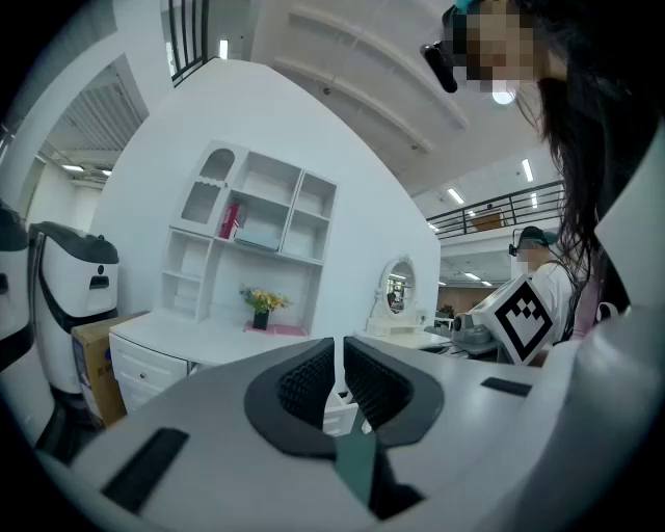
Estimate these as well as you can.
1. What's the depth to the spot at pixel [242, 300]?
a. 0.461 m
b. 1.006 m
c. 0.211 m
b.
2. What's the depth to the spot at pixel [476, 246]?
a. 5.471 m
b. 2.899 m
b.
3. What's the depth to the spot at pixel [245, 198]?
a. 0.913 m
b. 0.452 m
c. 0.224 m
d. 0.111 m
a.
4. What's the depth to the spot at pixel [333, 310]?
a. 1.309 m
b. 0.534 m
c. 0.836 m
a.
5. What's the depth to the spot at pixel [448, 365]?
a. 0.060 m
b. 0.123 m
a.
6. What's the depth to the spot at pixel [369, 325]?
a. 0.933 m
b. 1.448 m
b.
